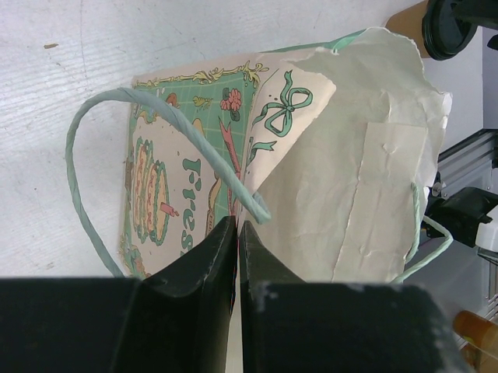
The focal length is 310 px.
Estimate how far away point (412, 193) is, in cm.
22.5
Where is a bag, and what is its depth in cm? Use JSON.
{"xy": [329, 128], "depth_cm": 23.7}
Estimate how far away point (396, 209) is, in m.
0.232
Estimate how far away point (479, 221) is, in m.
0.441
